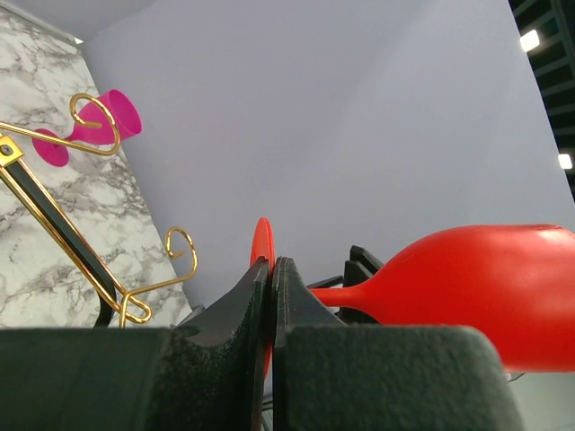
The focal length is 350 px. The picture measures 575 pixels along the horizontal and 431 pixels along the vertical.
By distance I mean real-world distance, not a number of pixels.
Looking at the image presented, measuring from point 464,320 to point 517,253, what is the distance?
1.63 inches

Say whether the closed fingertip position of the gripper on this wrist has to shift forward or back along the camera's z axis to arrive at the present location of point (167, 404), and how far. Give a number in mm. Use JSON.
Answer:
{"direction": "back", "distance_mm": 116}

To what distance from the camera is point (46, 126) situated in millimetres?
651

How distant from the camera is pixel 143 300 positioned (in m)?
0.731

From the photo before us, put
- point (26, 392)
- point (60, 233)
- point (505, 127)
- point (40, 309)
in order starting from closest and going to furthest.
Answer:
1. point (26, 392)
2. point (60, 233)
3. point (40, 309)
4. point (505, 127)

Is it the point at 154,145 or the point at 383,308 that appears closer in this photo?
the point at 383,308

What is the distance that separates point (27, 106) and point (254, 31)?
1.641 feet

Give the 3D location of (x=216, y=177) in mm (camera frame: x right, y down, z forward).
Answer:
(-188, -108, 884)

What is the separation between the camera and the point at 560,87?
2310 mm

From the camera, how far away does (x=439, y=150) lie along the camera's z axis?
0.791m

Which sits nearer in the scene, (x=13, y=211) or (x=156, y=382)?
(x=156, y=382)

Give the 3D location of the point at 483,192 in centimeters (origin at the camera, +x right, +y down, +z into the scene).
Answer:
(43.5, -6.2, 78.8)

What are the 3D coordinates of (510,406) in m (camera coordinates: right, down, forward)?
(0.019, 0.016, 0.031)

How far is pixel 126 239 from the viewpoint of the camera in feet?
2.474

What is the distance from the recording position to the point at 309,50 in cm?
81.4

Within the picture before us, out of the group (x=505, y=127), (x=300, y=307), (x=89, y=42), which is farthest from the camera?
(x=89, y=42)

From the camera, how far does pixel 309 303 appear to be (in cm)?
9.4

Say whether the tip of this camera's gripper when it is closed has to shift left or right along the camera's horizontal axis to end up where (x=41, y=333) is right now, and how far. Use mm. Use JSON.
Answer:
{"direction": "left", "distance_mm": 17}

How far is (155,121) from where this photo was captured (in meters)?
0.890

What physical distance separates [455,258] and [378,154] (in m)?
0.677

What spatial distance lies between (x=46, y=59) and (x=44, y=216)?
0.683m

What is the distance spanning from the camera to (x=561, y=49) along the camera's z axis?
2175 millimetres

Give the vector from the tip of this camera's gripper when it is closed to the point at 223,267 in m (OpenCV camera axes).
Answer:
(-0.167, 0.103, 0.761)

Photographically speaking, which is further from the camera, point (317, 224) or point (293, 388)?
point (317, 224)

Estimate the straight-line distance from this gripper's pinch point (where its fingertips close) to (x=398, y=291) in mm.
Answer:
69

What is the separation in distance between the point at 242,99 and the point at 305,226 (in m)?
0.345

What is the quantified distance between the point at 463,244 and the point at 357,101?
0.697 metres
